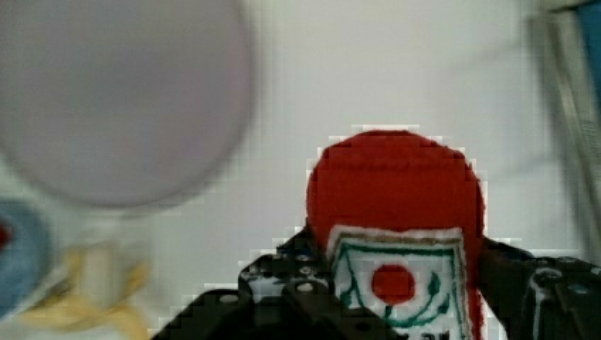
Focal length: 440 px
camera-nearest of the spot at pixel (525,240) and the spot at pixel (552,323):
the spot at pixel (552,323)
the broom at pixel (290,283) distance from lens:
not visible
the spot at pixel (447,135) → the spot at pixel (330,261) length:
11.5 inches
